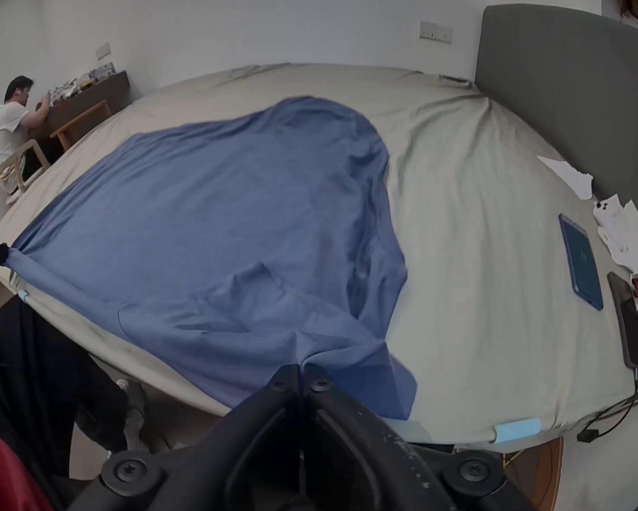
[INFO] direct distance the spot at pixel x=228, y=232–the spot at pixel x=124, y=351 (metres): 0.165
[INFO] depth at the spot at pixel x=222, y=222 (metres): 0.270
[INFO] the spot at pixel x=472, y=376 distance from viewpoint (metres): 0.159
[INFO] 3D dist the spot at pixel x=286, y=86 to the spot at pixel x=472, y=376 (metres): 0.877
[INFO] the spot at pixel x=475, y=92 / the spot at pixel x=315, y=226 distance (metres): 1.128
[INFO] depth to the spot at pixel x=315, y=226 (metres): 0.258
